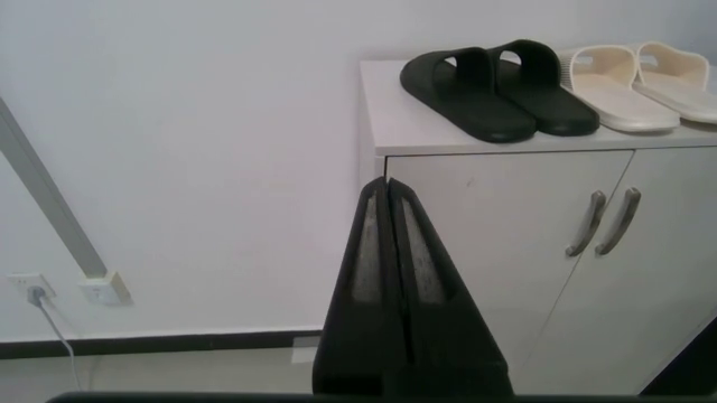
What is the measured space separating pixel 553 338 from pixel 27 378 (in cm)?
102.9

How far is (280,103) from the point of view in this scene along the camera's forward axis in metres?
0.52

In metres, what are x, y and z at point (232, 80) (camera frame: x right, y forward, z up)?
(-0.165, 0.491, 0.170)

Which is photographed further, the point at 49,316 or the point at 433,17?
the point at 49,316

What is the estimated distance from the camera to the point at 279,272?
2.309 ft

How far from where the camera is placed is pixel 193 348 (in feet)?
2.67

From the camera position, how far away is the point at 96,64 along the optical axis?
469 millimetres

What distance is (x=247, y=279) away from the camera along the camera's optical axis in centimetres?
70.9

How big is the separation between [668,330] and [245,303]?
704 mm

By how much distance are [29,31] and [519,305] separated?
679 millimetres

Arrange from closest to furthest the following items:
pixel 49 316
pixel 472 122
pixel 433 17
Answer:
pixel 472 122 → pixel 433 17 → pixel 49 316

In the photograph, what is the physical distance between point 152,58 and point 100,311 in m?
0.55

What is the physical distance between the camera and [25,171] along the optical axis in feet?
1.75

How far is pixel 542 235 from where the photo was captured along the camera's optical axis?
36.1cm

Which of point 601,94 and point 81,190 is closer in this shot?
point 601,94

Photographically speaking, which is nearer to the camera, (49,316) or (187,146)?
(187,146)

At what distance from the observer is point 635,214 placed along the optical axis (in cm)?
35.4

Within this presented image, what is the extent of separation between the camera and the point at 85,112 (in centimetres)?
50.2

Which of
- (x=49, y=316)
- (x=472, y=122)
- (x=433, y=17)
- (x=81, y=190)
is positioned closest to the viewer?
(x=472, y=122)

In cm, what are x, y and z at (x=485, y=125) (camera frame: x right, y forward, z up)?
(10.4, 29.2, 6.4)

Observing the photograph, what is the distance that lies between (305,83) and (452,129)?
26.5 centimetres

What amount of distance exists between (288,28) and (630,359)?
26.70 inches

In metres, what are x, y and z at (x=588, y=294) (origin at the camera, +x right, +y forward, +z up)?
(0.278, 0.430, -0.106)
